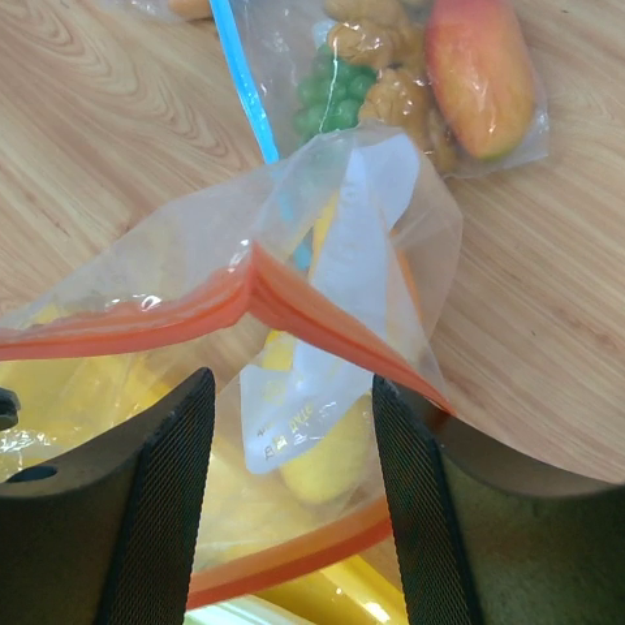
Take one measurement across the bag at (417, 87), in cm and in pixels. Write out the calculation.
True span: about 18.8 cm
Endpoints: (237, 87), (541, 87)
Apparent span = 541 - 237 = 304 px
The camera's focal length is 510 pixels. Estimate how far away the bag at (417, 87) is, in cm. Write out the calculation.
Distance = focal length * true span / apparent span = 510 * 18.8 / 304 = 31.5 cm
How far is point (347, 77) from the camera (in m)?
0.304
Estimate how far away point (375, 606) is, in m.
0.275
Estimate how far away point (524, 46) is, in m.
0.283
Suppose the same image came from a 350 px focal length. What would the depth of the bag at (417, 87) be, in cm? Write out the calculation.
Distance = focal length * true span / apparent span = 350 * 18.8 / 304 = 21.6 cm
